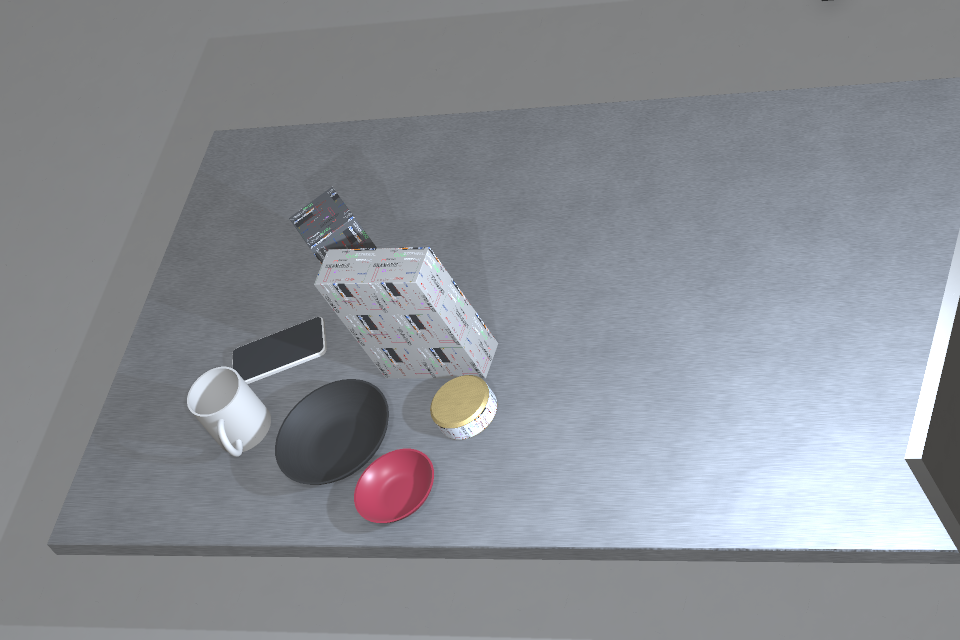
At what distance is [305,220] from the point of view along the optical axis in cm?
413.4

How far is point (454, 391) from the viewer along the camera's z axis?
4096mm

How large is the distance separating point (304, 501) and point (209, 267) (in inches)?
19.92

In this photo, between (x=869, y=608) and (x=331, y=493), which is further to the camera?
(x=869, y=608)

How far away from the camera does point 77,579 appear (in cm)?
516.2

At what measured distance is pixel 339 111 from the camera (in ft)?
18.338

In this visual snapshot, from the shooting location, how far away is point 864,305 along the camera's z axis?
3.930 meters

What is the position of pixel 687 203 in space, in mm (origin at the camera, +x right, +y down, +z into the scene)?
(277, -156, 4170)

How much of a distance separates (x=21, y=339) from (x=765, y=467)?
2.109 m

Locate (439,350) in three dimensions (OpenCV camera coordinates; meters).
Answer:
(-0.053, 0.040, 4.109)

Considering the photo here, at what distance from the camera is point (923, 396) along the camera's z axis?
3.529 m

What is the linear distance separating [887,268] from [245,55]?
2124 mm

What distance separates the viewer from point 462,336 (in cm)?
408.3

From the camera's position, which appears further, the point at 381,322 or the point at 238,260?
the point at 238,260

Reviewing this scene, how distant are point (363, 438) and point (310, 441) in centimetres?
8.1

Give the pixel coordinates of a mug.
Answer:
[229, 410]

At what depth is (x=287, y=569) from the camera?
16.314 ft

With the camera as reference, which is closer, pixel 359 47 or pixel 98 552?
pixel 98 552

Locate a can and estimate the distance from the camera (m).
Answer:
(463, 407), 4.072 m
